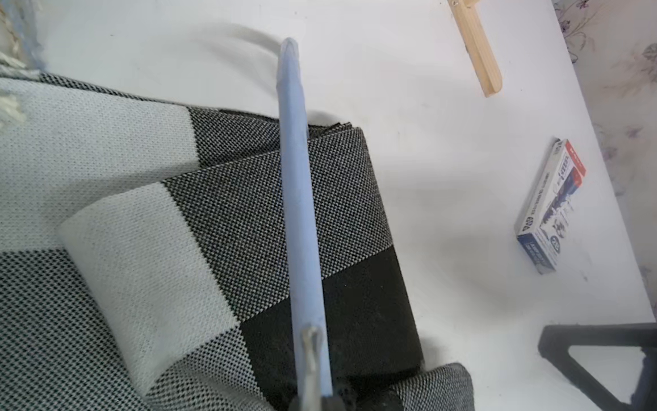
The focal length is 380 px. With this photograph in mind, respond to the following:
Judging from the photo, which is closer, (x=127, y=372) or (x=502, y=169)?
(x=127, y=372)

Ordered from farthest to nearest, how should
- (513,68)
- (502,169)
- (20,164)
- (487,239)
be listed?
(513,68) → (502,169) → (487,239) → (20,164)

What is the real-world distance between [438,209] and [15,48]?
0.29 m

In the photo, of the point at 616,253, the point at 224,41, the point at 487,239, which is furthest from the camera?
the point at 616,253

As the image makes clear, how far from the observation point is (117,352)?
0.16m

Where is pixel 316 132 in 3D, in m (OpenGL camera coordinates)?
(-0.008, 0.044, -0.246)

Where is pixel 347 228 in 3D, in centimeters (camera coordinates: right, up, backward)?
(1.1, -1.3, -23.3)

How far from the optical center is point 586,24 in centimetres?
68.1

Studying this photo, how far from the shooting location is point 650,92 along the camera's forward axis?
0.62 metres

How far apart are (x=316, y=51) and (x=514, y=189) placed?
25.4 centimetres

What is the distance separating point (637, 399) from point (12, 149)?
0.33 m

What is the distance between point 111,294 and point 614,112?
2.548 feet

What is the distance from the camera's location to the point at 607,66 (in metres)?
0.66

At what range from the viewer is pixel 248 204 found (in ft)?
0.67

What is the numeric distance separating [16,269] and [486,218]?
1.131ft

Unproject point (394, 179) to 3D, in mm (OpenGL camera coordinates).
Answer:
(51, 19, -302)

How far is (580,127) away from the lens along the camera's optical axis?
0.56 m

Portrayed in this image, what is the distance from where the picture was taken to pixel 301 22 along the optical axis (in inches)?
11.37

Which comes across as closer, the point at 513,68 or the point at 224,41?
the point at 224,41

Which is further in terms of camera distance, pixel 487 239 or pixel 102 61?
pixel 487 239

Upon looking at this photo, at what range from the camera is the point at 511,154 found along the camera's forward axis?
42.1 cm

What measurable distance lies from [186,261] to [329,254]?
0.08 m

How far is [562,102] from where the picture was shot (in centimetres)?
54.7
